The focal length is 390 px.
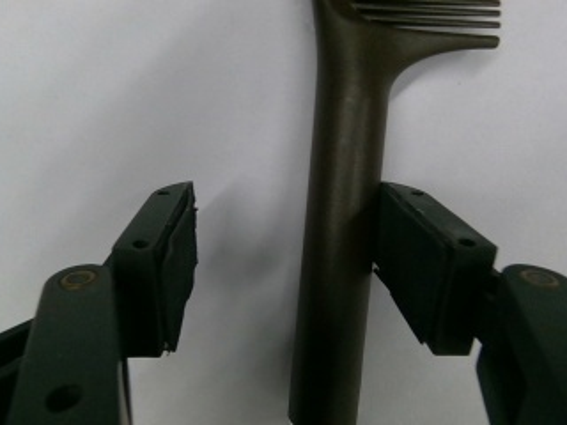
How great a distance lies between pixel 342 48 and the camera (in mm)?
99

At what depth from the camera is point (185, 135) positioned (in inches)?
4.49

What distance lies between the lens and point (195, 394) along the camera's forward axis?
124 mm

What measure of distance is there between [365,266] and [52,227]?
3.84 inches

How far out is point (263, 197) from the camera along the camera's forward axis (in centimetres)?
11.5

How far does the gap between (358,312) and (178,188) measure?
54 mm

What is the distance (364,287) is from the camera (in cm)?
9.6

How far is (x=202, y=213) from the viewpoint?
11.7 cm

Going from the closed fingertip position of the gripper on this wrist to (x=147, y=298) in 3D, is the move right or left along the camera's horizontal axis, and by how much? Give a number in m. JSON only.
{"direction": "left", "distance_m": 0.029}

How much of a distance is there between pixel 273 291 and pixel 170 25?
0.09 m

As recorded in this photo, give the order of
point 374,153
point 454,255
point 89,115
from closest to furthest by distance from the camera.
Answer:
point 454,255 → point 374,153 → point 89,115

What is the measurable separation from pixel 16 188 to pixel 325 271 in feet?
0.33

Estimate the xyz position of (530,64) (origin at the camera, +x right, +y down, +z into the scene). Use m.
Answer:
(0.067, -0.040, 0.108)

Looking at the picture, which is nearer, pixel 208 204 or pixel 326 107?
pixel 326 107

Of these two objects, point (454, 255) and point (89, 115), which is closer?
point (454, 255)

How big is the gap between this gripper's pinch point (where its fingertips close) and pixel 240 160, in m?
0.02

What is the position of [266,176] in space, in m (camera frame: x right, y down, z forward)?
(-0.005, -0.011, 0.114)

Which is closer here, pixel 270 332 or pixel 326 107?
pixel 326 107

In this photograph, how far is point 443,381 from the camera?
120 mm

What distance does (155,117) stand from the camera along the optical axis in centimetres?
11.4

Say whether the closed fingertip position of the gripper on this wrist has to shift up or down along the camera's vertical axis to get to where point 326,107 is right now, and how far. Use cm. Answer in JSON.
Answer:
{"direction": "up", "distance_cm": 2.8}

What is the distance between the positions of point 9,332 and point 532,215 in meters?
0.13

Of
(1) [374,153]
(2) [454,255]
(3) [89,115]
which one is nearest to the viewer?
(2) [454,255]

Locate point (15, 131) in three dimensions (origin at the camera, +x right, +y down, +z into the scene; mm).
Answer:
(-85, -25, 116)

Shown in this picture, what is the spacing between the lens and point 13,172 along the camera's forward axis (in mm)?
118

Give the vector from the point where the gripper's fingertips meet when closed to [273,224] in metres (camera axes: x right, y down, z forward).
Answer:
(-0.007, 0.001, 0.004)

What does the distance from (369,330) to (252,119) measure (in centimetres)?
7.3
